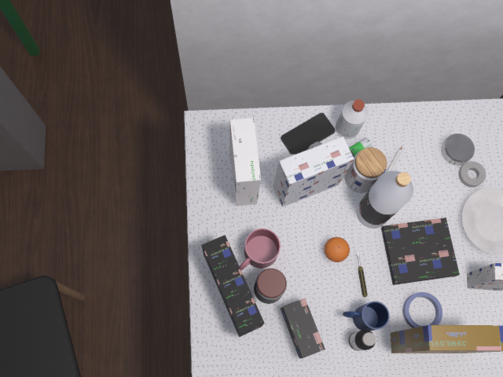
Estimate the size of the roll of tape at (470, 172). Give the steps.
True size ≈ 6.9 cm
Endpoints: (463, 165), (481, 183)
Apparent size = sqrt((481 - 463)^2 + (183 - 165)^2) = 25 px
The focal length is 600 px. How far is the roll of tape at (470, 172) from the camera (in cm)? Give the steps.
Distance = focal length * true size / apparent size = 600 * 6.9 / 25 = 165.6 cm
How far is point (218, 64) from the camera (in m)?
1.820
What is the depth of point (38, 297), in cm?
197.1
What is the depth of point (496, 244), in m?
1.611
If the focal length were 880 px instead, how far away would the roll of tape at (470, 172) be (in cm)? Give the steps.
Distance = focal length * true size / apparent size = 880 * 6.9 / 25 = 242.9 cm
